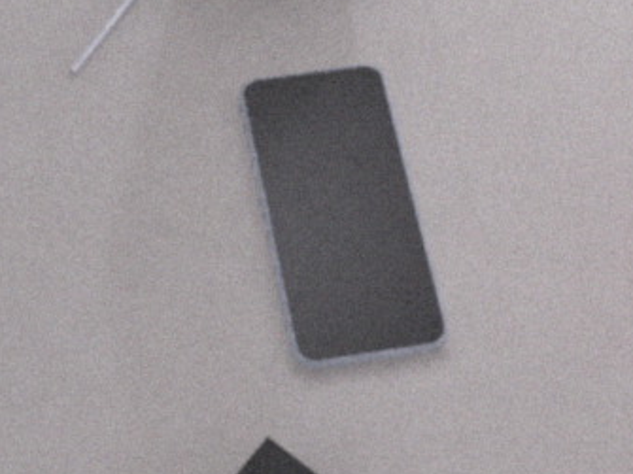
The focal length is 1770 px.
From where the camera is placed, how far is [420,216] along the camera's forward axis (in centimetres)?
81.8

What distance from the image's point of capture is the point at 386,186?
0.82 meters

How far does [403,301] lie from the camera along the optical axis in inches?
31.42

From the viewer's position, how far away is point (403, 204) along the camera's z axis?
0.82m

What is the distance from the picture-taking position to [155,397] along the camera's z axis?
0.78 meters

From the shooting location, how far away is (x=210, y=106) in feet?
2.75

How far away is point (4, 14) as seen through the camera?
0.85m
